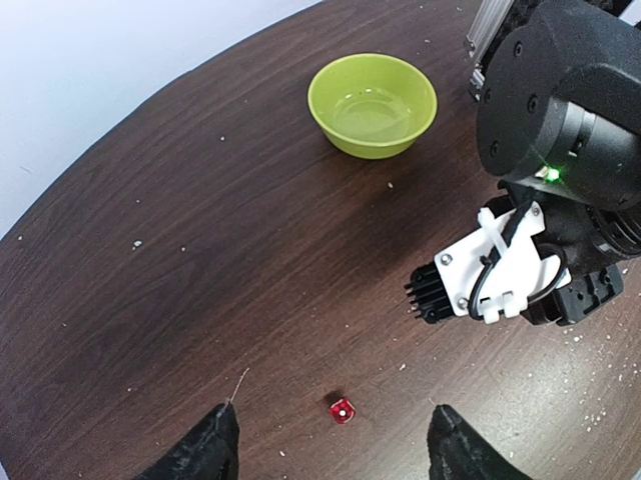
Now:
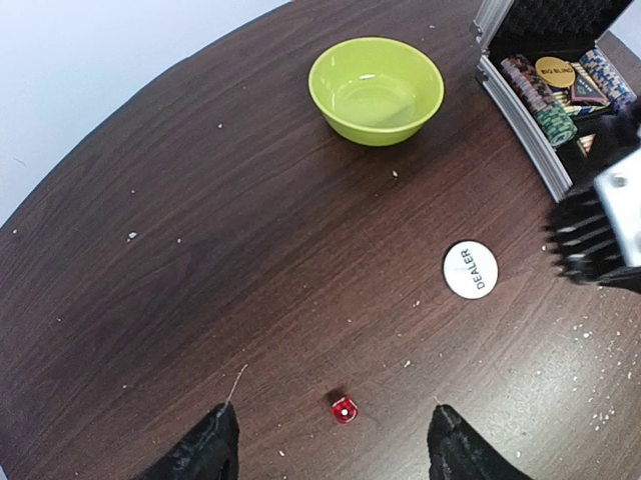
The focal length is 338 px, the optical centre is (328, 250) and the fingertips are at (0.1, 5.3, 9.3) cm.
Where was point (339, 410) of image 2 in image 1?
[337, 411]
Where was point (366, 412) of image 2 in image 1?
[363, 413]
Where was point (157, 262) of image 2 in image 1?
[162, 270]
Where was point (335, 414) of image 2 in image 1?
[333, 415]
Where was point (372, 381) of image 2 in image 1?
[368, 383]
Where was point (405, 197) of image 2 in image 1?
[400, 208]
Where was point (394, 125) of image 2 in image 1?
[389, 139]
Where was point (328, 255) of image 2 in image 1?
[326, 263]
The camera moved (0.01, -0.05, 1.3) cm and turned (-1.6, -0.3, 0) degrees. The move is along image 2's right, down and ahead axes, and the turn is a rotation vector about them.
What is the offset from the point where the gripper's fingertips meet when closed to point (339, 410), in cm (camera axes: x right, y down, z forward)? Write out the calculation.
In image 1: (337, 411)
Lens distortion: too large to triangulate
Depth by eye ~ 23.0 cm
Right of the camera ~ 0.8 cm
Down from the camera ~ 11.9 cm
Offset = (right, down, depth) - fingertips = (0.8, 11.9, 23.0) - (0.1, 5.3, 9.3) = (0.7, 6.6, 13.7) cm
Between the fingers? no
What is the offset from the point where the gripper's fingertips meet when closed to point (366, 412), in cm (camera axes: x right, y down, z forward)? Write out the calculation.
In image 1: (363, 413)
Lens distortion: too large to triangulate
Depth by eye ~ 23.6 cm
Right of the camera ~ 2.9 cm
Down from the camera ~ 12.4 cm
Offset = (right, down, depth) - fingertips = (2.9, 12.4, 23.6) - (0.1, 5.3, 9.3) = (2.8, 7.1, 14.3) cm
Between the fingers? no
